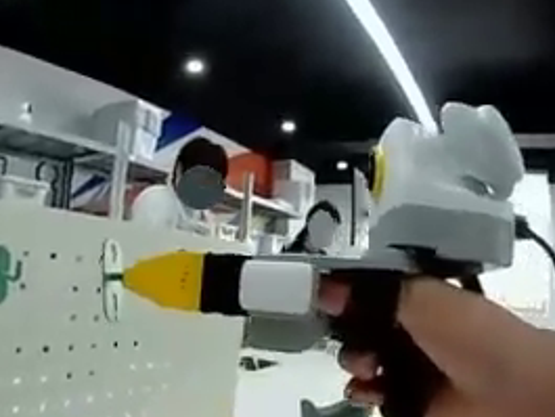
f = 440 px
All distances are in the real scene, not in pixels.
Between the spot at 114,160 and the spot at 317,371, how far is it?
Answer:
Close to 1938 mm.
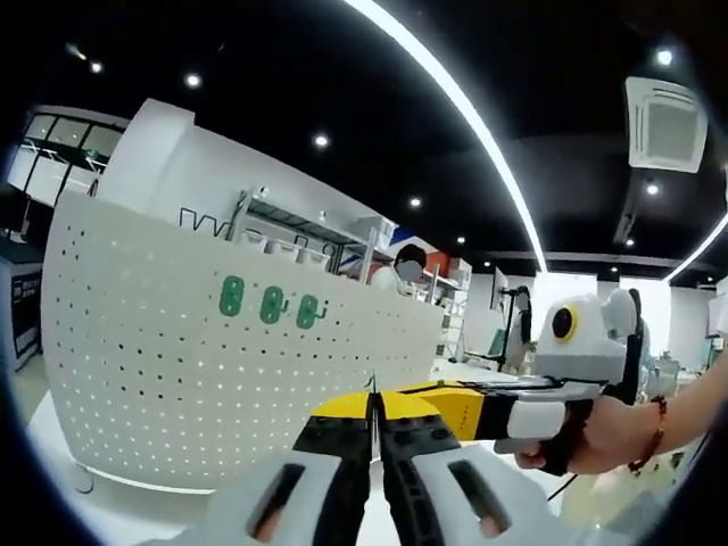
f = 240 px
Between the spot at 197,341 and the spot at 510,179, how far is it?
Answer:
Close to 2627 mm.
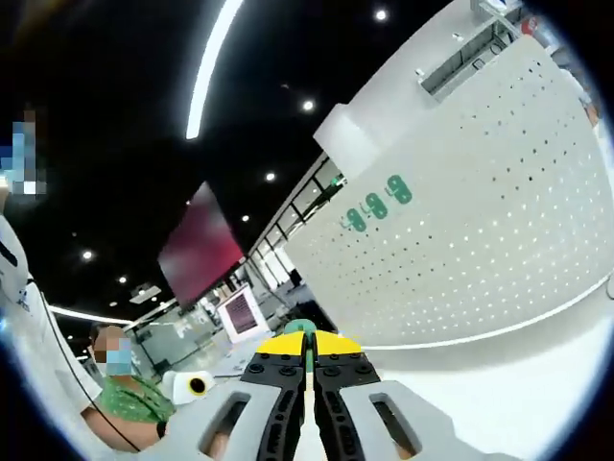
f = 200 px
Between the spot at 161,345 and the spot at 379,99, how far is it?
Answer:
Close to 7341 mm.
